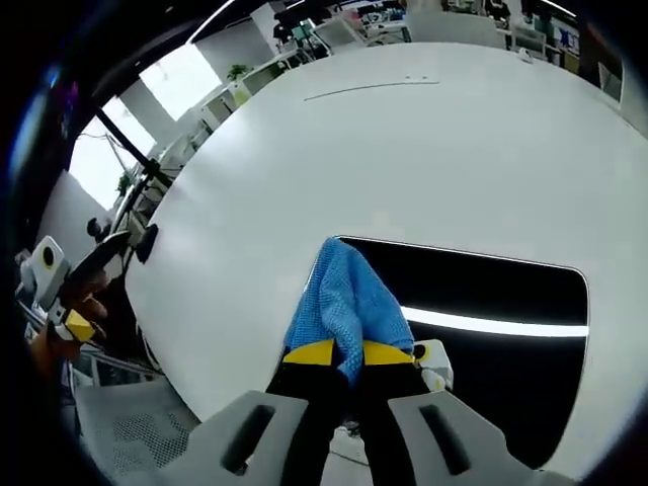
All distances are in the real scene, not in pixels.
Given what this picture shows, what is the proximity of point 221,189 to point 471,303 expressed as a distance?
37.5 cm

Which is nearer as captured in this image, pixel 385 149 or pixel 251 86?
pixel 385 149

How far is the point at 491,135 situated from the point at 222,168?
461mm

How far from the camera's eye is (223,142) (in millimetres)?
485

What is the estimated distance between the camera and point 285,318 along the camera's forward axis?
0.532 ft

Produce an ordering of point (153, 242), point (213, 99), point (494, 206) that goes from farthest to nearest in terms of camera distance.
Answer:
1. point (213, 99)
2. point (153, 242)
3. point (494, 206)

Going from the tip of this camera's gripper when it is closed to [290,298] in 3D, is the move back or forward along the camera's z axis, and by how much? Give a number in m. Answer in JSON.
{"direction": "forward", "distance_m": 0.042}

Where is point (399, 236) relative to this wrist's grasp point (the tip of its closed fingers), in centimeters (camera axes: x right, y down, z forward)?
(3.8, -6.3, 3.3)

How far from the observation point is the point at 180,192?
1.432 feet

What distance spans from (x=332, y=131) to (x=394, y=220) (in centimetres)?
18.8

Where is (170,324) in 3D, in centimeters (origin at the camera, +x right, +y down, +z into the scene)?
(-22.9, 10.8, 21.5)

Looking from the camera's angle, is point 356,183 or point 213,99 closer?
point 356,183

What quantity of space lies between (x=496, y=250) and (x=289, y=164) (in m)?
0.259

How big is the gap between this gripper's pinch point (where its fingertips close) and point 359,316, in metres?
0.030

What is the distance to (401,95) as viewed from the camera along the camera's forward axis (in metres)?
0.273

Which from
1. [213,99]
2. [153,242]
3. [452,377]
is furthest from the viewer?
[213,99]

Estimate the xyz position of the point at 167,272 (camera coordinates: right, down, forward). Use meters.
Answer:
(-0.283, 0.044, 0.275)

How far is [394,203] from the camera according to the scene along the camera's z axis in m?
0.178

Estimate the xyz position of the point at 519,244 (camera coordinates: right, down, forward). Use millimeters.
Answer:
(140, -2, 118)

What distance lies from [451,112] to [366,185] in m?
0.175

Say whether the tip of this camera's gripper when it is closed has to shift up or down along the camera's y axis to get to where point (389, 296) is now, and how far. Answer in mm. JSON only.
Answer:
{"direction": "up", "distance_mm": 29}

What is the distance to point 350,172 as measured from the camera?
216mm

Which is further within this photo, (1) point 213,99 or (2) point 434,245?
(1) point 213,99

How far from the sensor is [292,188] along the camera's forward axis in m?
0.239

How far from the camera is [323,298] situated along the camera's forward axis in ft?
0.352

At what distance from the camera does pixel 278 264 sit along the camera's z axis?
0.625 ft

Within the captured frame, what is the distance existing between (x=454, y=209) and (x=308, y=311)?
136 mm
